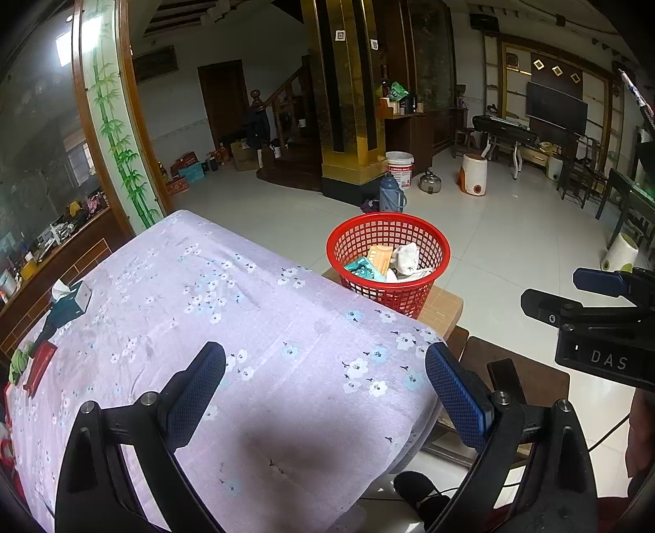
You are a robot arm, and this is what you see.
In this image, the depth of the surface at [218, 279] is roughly 437 millimetres.
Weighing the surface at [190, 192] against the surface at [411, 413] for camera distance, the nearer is the surface at [411, 413].
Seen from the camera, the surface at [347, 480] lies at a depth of 180 millimetres.
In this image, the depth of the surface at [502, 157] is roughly 3048 millimetres.
